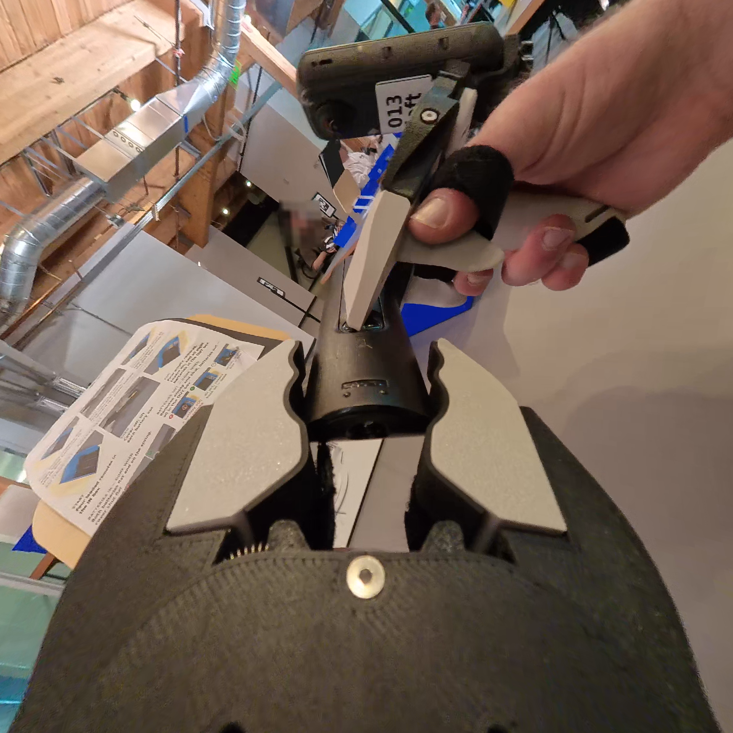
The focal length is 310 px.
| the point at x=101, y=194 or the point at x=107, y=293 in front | the point at x=101, y=194 |
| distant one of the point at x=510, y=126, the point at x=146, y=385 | the point at x=146, y=385 |
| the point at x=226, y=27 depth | 3114 millimeters |
